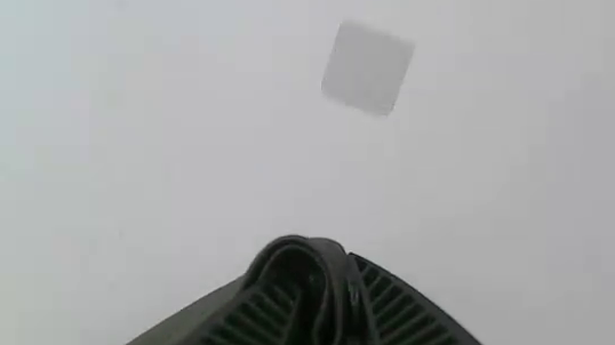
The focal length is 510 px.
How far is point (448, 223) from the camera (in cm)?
43.1
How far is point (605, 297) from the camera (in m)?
0.46
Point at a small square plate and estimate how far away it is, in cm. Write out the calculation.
Position in the image: (366, 67)
Edges: (352, 107), (379, 30)
Apparent size = sqrt((379 - 352)**2 + (107 - 30)**2) = 82 px
Actual size ~ 6.1 cm
Distance = focal length * actual size / apparent size = 510 * 6.1 / 82 = 37.9 cm
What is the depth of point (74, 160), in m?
0.40
